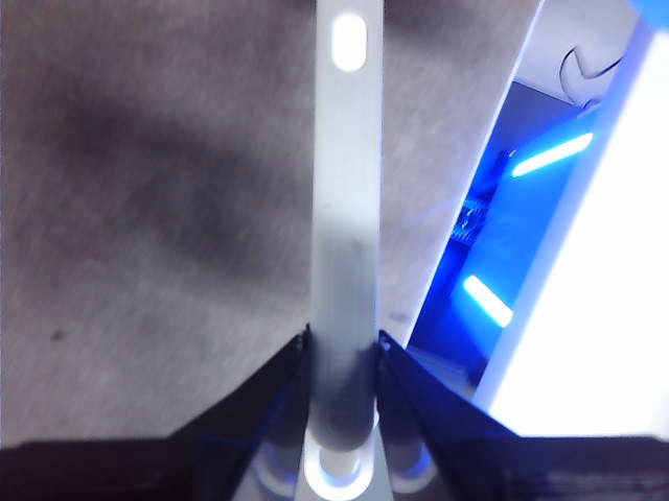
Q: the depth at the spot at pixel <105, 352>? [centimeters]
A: 22.0
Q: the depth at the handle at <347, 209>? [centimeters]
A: 11.4
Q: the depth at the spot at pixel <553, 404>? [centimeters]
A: 22.1
